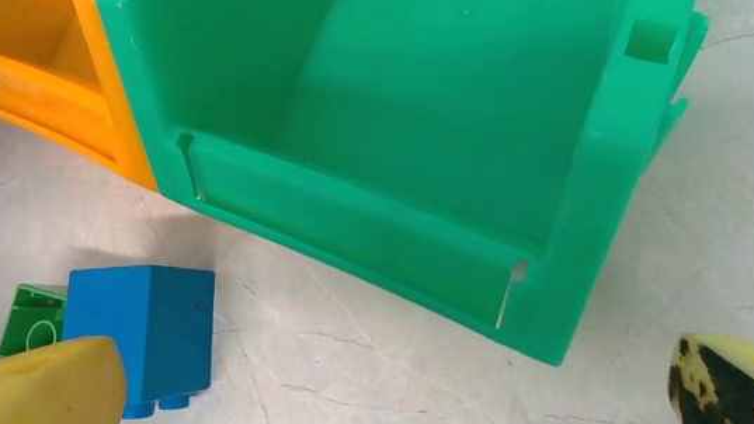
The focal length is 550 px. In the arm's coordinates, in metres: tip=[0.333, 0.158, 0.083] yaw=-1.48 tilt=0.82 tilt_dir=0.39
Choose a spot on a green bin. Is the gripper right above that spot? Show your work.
Green bin: at (367, 225)
Where the gripper would land: (470, 351)
Offset right in the picture ≈ -0.015 m
Offset up in the picture ≈ 0.031 m
Picture right, in the arm's axes = (cos(yaw), sin(yaw)) = (cos(-1.48), sin(-1.48)) = (0.091, -0.996)
Picture up, in the arm's axes = (-sin(yaw), cos(yaw)) = (0.996, 0.091)
Move = offset right · picture right + offset up · picture up = -0.015 · (0.091, -0.996) + 0.031 · (0.996, 0.091) = (0.030, 0.018) m
Goal = tip + move = (0.333, 0.158) + (0.030, 0.018) = (0.363, 0.176) m
Distance to move = √(0.030² + 0.018²) = 0.035 m
Lined up (within 0.02 m)? 0.035 ≥ 0.02, so no
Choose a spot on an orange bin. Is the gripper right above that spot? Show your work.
Orange bin: at (14, 86)
Where the gripper would land: (470, 351)
Offset right in the picture ≈ -0.142 m
Offset up in the picture ≈ 0.085 m
Picture right, in the arm's axes = (cos(yaw), sin(yaw)) = (cos(-1.48), sin(-1.48)) = (0.091, -0.996)
Picture up, in the arm's axes = (-sin(yaw), cos(yaw)) = (0.996, 0.091)
Move = offset right · picture right + offset up · picture up = -0.142 · (0.091, -0.996) + 0.085 · (0.996, 0.091) = (0.072, 0.149) m
Goal = tip + move = (0.333, 0.158) + (0.072, 0.149) = (0.405, 0.307) m
Distance to move = √(0.072² + 0.149²) = 0.165 m
Lined up (within 0.02 m)? 0.165 ≥ 0.02, so no
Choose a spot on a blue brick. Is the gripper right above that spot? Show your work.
Blue brick: at (148, 330)
Where the gripper would land: (470, 351)
Offset right in the picture ≈ -0.089 m
Offset up in the picture ≈ 0.007 m
Picture right, in the arm's axes = (cos(yaw), sin(yaw)) = (cos(-1.48), sin(-1.48)) = (0.091, -0.996)
Picture up, in the arm's axes = (-sin(yaw), cos(yaw)) = (0.996, 0.091)
Move = offset right · picture right + offset up · picture up = -0.089 · (0.091, -0.996) + 0.007 · (0.996, 0.091) = (-0.001, 0.089) m
Goal = tip + move = (0.333, 0.158) + (-0.001, 0.089) = (0.332, 0.247) m
Distance to move = √((-0.001)² + 0.089²) = 0.089 m
Lined up (within 0.02 m)? 0.089 ≥ 0.02, so no
